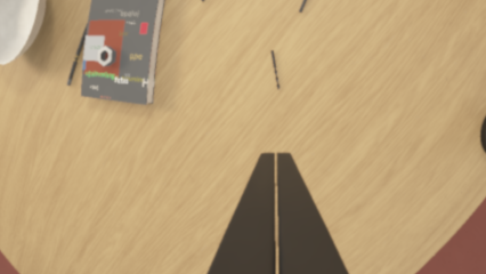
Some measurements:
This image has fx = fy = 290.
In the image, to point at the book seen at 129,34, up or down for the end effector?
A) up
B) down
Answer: A)
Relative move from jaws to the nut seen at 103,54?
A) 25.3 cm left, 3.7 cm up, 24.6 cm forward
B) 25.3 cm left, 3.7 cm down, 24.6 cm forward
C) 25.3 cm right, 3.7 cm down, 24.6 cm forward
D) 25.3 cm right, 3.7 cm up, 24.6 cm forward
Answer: A)
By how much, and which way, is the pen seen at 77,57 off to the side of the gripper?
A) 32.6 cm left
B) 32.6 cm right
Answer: A)
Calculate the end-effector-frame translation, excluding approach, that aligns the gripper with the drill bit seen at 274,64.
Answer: 0.0 cm left, 1.1 cm up
